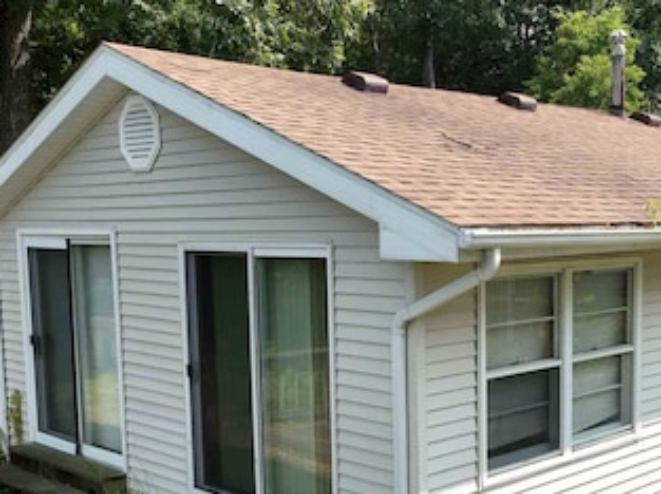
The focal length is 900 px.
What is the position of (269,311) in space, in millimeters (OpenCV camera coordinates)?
(-407, 446, 6226)

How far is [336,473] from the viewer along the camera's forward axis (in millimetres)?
5641

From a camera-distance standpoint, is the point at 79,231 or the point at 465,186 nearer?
the point at 465,186

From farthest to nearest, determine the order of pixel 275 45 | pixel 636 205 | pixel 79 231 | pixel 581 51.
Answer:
pixel 581 51 > pixel 275 45 > pixel 79 231 > pixel 636 205

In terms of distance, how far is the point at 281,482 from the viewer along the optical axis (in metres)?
6.15

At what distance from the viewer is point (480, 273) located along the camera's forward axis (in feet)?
15.8

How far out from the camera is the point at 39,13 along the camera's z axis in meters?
14.9

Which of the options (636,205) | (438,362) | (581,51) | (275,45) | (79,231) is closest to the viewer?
(438,362)

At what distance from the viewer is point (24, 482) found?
8367 mm

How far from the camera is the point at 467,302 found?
17.9ft

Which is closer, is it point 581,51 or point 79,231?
point 79,231

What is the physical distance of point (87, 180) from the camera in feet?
26.1

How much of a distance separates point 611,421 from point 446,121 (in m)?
3.03

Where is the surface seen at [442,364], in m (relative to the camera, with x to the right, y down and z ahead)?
(0.67, 0.70, 5.30)

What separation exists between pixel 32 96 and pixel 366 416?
450 inches

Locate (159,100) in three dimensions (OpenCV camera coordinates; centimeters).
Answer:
(-116, -100, 659)

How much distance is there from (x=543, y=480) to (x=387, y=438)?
134cm

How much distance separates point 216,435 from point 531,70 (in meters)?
25.6

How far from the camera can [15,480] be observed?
8478 mm

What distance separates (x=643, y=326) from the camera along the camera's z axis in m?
6.66

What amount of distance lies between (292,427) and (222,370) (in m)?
0.83

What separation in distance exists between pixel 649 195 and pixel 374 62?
26.9m

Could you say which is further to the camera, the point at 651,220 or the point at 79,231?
the point at 79,231
